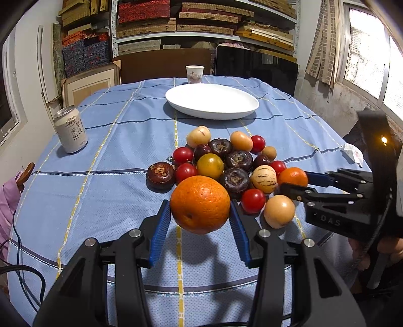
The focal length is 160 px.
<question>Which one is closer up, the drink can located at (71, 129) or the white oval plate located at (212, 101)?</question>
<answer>the drink can</answer>
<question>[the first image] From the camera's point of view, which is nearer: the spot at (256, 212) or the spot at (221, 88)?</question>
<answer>the spot at (256, 212)</answer>
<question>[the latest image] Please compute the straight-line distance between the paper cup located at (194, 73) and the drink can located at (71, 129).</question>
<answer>478 millimeters</answer>
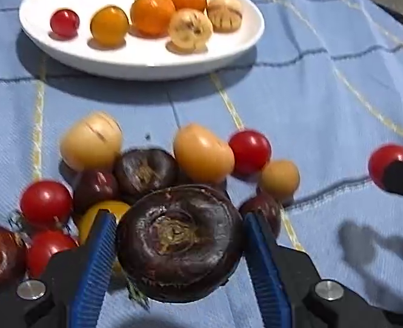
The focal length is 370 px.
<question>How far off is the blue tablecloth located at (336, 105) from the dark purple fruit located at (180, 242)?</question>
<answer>269 millimeters</answer>
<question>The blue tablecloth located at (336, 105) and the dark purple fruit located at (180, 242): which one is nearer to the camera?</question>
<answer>the dark purple fruit</answer>
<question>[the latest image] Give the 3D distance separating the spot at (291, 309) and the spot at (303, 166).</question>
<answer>210 millimeters</answer>
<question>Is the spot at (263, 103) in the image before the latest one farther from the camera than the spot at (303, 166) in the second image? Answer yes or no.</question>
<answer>yes</answer>
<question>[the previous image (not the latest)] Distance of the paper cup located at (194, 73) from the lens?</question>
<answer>523 millimeters</answer>
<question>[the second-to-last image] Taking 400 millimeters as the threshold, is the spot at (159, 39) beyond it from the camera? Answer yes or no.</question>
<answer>yes</answer>
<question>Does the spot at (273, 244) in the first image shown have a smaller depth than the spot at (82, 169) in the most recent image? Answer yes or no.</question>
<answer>yes</answer>
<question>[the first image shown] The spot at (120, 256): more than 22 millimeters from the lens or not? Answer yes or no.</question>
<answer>yes</answer>
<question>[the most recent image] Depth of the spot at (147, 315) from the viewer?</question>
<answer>182 millimeters</answer>
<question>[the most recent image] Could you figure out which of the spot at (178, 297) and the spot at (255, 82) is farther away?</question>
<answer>the spot at (255, 82)</answer>
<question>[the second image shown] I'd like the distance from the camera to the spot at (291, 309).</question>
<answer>78 millimeters</answer>
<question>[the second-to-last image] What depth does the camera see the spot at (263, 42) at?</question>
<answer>1087 millimeters</answer>
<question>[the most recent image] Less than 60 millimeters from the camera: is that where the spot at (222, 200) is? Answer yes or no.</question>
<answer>no</answer>
